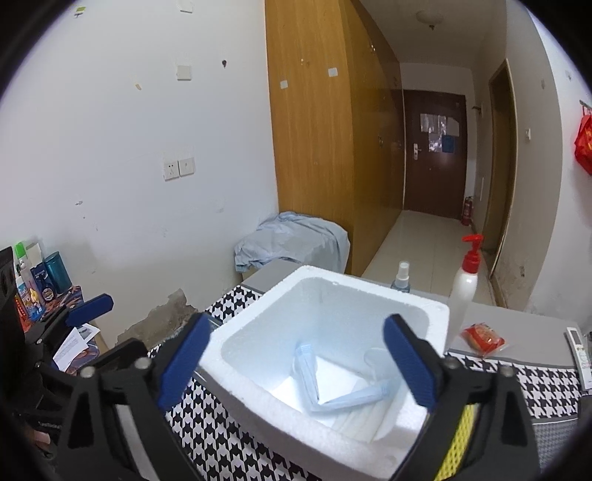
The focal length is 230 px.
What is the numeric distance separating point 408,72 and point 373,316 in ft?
13.156

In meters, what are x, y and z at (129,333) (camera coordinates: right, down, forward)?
(-0.845, 0.415, 0.862)

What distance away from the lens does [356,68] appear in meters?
1.066

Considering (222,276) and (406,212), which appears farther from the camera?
(406,212)

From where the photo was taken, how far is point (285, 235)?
140.1cm

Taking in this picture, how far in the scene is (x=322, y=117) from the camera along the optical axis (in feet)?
3.977

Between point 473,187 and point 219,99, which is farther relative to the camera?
point 473,187

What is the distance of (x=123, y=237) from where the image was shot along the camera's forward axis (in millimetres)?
796

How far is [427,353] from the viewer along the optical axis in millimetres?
69

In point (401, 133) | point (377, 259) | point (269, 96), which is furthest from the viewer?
point (401, 133)

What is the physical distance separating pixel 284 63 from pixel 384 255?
1.914 m

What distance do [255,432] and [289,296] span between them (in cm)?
15.2

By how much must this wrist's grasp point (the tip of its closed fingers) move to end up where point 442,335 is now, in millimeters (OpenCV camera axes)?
(122, 34, 24)

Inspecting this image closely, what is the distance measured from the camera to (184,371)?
2.87 inches

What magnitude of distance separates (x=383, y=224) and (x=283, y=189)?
1212mm

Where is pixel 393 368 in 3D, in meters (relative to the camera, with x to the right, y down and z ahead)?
(0.116, 0.138, 0.225)

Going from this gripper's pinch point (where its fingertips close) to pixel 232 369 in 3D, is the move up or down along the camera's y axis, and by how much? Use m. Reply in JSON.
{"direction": "down", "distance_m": 0.050}

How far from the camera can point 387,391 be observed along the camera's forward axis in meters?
0.209

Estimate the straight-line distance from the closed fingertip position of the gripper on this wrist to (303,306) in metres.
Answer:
0.133

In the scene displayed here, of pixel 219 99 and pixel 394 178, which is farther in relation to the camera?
pixel 394 178

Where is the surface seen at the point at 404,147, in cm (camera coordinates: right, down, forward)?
(173.3, -167.2, 304.4)

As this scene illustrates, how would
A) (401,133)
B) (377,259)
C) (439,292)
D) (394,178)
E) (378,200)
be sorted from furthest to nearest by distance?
(401,133) > (394,178) > (377,259) > (378,200) > (439,292)

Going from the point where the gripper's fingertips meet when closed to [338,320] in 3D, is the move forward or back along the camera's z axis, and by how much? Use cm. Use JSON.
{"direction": "forward", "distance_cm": 13.1}

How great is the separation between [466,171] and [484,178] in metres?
0.666

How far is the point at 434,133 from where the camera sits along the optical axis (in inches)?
105.18

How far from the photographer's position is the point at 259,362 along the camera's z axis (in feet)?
0.709

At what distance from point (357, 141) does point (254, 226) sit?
0.874m
